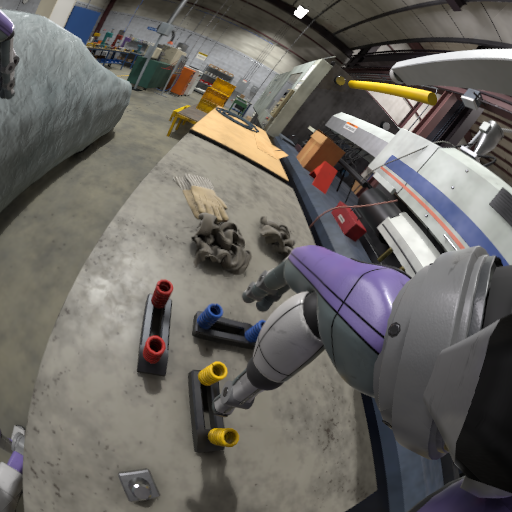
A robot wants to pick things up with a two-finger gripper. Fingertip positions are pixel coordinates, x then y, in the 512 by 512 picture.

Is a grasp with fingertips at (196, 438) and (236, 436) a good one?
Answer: No

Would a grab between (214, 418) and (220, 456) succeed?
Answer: Yes

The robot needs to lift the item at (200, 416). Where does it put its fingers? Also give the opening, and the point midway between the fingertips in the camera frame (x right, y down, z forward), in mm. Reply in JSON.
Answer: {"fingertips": [[213, 414], [214, 459]], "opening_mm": 77, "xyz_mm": [-64, 276, 249]}

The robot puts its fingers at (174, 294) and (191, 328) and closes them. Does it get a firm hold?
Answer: No

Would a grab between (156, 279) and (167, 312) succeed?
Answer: Yes

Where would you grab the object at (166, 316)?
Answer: [[141, 292], [178, 307]]

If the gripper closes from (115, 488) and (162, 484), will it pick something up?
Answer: Yes

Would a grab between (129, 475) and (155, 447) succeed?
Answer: No

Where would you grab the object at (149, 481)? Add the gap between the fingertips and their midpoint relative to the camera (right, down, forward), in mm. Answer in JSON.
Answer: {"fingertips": [[116, 487], [160, 483]], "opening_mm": 68, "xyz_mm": [-167, 328, 152]}

